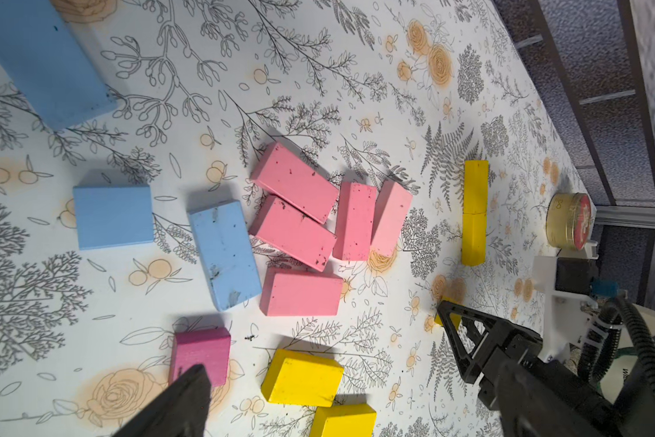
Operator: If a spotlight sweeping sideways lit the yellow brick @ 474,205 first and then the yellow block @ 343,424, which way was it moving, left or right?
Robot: Left.
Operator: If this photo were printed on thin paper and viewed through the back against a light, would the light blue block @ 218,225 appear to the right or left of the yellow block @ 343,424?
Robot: Right.
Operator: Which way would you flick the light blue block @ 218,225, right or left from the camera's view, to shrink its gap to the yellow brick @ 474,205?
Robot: Right.
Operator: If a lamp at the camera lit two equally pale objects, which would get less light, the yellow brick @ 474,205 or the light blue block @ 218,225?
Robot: The yellow brick.
